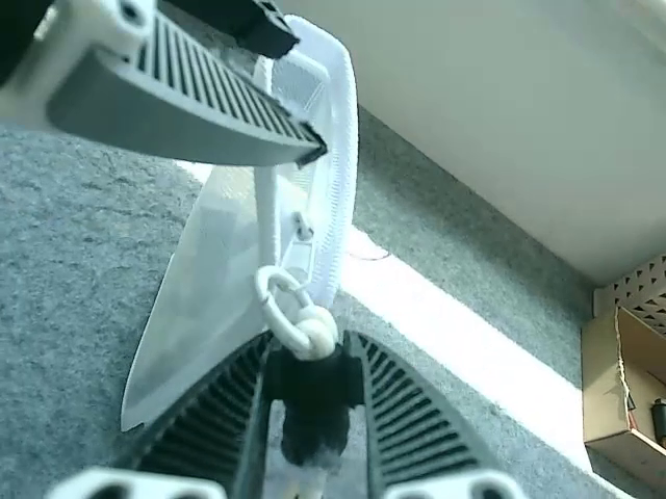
Prompt: Check if point (404, 54) is closer to camera than point (636, 473). (Y/N)
Response: N

Prompt: What distance separates point (368, 44) from the box near (624, 395)?
Response: approximately 43.5 cm

Prompt: Where along the depth axis is point (368, 44), counting from the camera?
Response: approximately 51.9 cm

Prompt: how far between point (372, 434) and point (636, 473)
Response: approximately 46.9 cm

